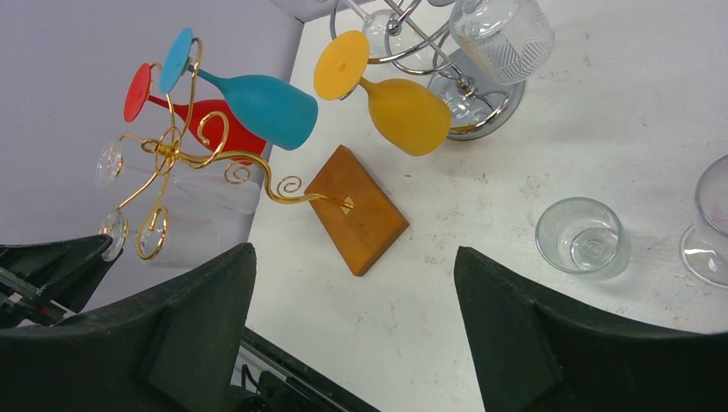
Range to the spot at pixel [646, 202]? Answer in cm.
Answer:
Estimated at 38.5 centimetres.
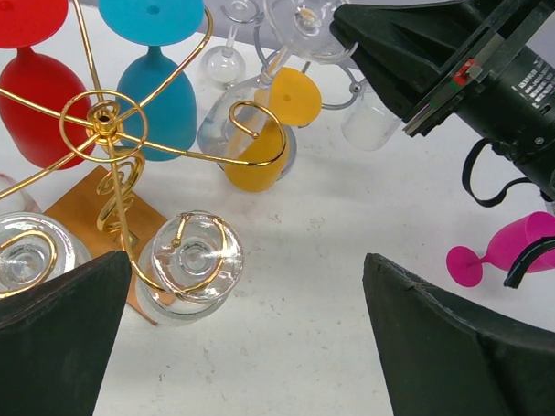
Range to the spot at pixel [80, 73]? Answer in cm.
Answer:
Estimated at 62.3 centimetres.
